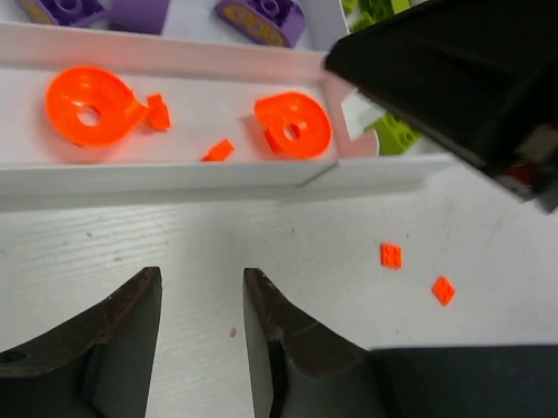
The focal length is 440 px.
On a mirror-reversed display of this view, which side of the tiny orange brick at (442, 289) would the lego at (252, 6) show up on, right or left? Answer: right
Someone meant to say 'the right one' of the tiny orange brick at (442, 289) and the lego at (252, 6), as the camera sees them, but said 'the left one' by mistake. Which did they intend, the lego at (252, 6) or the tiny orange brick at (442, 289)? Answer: the tiny orange brick
